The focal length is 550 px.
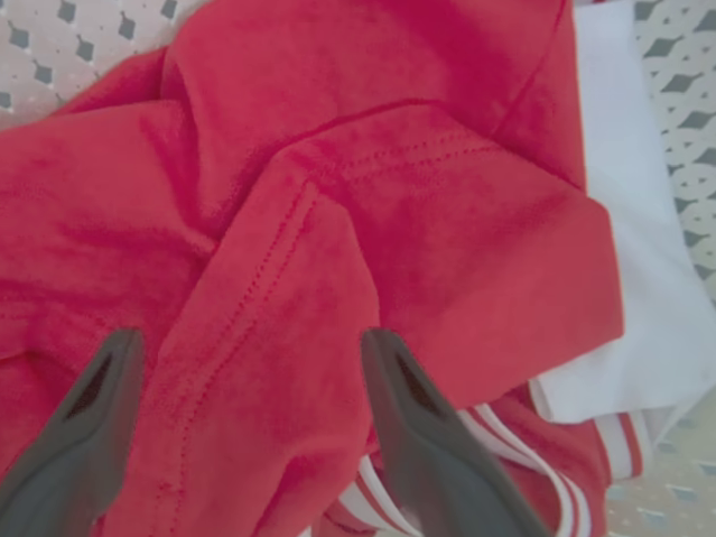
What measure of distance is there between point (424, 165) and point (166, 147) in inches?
2.48

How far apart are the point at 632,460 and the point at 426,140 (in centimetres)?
11.5

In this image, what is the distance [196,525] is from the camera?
111 millimetres

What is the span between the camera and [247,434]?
0.114 metres

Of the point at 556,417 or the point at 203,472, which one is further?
the point at 556,417

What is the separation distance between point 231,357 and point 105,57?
8.3 cm

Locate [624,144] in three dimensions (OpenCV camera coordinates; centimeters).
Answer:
(7.5, -3.5, 16.9)

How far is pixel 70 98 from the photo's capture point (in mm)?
135

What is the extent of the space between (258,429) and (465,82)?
0.096 m

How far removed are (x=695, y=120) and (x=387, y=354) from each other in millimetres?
119

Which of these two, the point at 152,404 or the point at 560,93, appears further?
the point at 560,93

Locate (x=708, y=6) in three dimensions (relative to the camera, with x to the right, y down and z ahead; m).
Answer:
(0.082, -0.062, 0.142)

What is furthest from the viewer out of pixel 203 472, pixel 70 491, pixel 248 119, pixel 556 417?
pixel 556 417

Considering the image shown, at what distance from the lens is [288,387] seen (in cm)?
11.7

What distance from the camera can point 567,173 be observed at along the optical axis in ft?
0.467

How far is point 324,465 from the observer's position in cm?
11.6

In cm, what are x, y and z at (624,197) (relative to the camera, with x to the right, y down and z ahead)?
(7.6, -2.0, 17.3)

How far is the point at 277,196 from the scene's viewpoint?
0.129 metres

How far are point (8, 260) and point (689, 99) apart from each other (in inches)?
6.93

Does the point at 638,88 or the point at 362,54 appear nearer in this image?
the point at 362,54

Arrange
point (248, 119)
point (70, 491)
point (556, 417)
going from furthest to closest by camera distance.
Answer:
point (556, 417)
point (248, 119)
point (70, 491)

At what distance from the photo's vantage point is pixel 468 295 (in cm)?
13.0

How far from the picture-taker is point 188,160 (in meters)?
0.131
